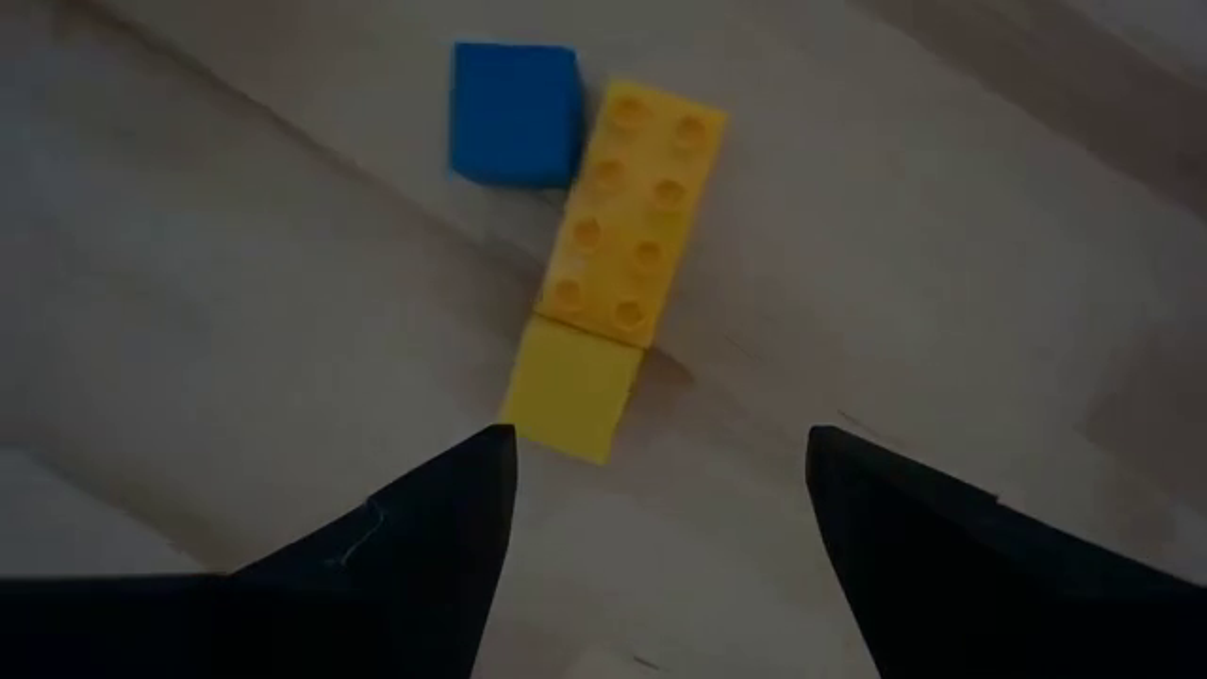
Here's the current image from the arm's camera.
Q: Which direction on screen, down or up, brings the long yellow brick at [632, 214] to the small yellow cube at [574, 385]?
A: down
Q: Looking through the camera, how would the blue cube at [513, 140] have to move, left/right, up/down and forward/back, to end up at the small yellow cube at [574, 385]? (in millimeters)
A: 14 to the right, then 60 down, then 7 forward
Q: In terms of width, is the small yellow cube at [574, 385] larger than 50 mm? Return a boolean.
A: False
